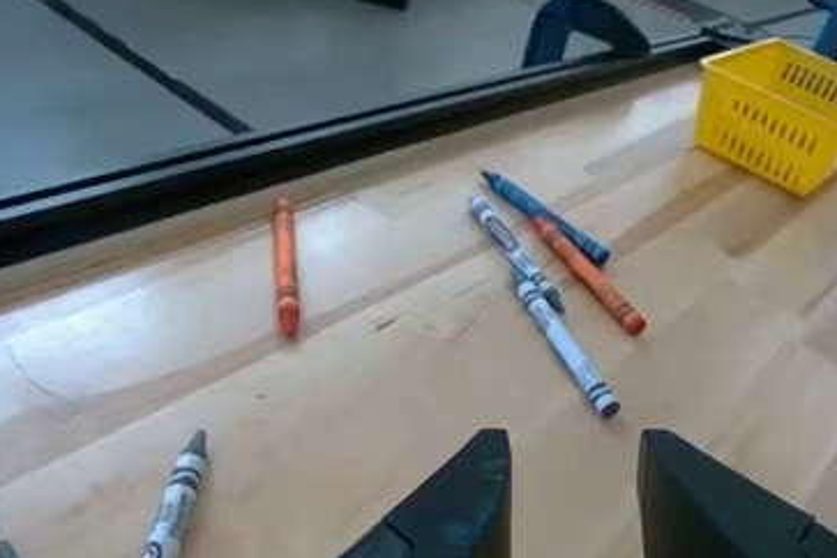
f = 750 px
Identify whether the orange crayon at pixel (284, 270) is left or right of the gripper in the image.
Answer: left
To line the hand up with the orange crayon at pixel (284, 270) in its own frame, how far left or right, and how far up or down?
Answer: left 0.104 meters, then down 0.023 meters
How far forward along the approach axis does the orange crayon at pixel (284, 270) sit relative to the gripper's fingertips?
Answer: around 0.198 meters
